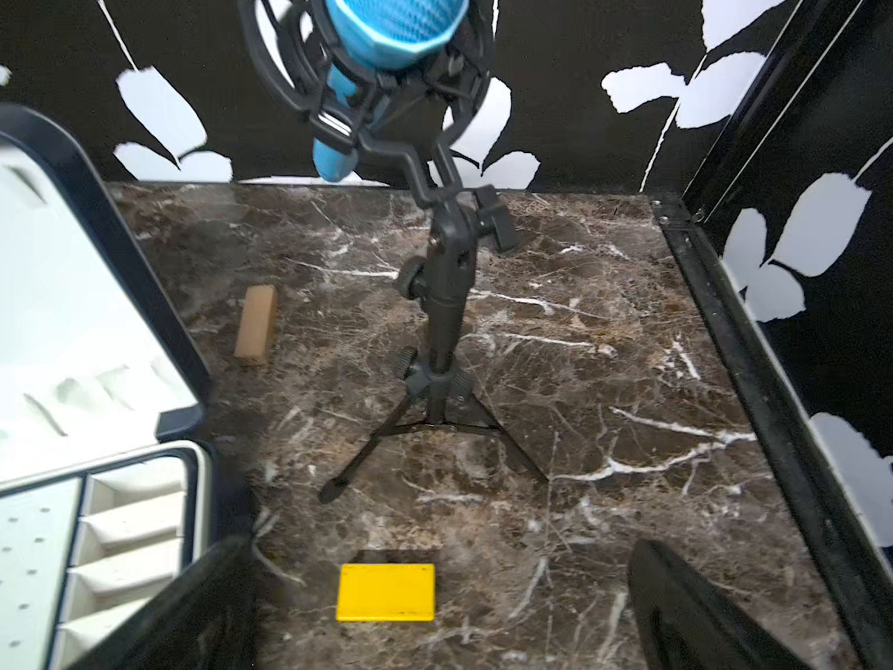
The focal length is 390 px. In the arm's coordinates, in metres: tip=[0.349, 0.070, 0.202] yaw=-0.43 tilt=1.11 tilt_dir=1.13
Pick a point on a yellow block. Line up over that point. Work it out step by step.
Yellow block: pixel (384, 591)
Going straight down, the gripper lands at: (433, 609)
Gap right in the image ≈ -0.030 m
Gap up in the image ≈ 0.008 m
Image right, in the arm's axes = (cos(yaw), sin(yaw)) = (cos(-0.43), sin(-0.43)) = (0.909, -0.417)
Image up, in the arm's axes = (-sin(yaw), cos(yaw)) = (0.417, 0.909)
Move = gap right * image right + gap up * image up = -0.030 * (0.909, -0.417) + 0.008 * (0.417, 0.909) = (-0.024, 0.020) m
Target = tip + move = (0.349, 0.070) + (-0.024, 0.020) = (0.325, 0.090) m
Distance to move = sqrt((-0.024)^2 + 0.020^2) = 0.031 m
Already lined up (within 0.02 m)? 0.031 >= 0.02, so no
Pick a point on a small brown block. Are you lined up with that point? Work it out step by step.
Small brown block: pixel (261, 298)
Going straight down, the gripper lands at: (433, 609)
Gap right in the image ≈ -0.160 m
Gap up in the image ≈ 0.222 m
Image right, in the arm's axes = (cos(yaw), sin(yaw)) = (cos(-0.43), sin(-0.43)) = (0.909, -0.417)
Image up, in the arm's axes = (-sin(yaw), cos(yaw)) = (0.417, 0.909)
Move = gap right * image right + gap up * image up = -0.160 * (0.909, -0.417) + 0.222 * (0.417, 0.909) = (-0.053, 0.269) m
Target = tip + move = (0.349, 0.070) + (-0.053, 0.269) = (0.296, 0.339) m
Distance to move = sqrt((-0.053)^2 + 0.269^2) = 0.274 m
Lined up (within 0.02 m)? 0.274 >= 0.02, so no
